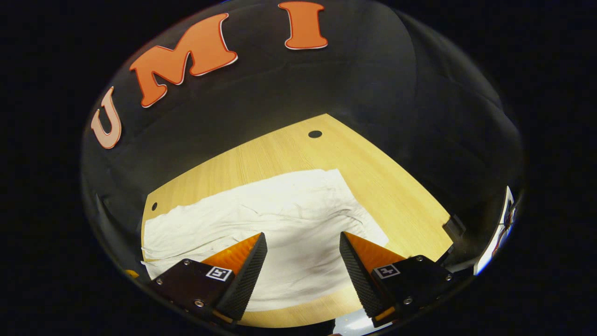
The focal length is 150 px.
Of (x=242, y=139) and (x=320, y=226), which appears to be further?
(x=242, y=139)

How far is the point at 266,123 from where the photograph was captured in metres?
0.545

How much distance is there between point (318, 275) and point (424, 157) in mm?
878

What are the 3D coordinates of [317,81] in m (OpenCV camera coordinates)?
(0.067, -0.380, 0.457)

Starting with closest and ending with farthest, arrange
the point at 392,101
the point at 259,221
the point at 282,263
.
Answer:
the point at 282,263 < the point at 259,221 < the point at 392,101

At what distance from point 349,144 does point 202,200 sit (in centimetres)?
53.2

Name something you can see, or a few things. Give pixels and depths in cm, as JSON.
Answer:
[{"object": "wooden table", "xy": [289, 154], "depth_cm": 49.3}]

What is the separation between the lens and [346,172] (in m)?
0.407

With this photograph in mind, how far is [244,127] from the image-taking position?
510 mm

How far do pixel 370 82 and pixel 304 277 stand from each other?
2.479 ft

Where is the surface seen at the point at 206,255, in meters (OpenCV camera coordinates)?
(-0.234, 0.240, 0.263)

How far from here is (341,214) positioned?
29.1cm

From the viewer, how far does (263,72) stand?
0.358 m

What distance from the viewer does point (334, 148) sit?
1.598ft

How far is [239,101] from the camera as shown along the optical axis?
41.1 cm

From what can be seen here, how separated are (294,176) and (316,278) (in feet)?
0.940

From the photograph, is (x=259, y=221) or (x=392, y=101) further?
(x=392, y=101)

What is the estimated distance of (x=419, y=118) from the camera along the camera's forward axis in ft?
1.801
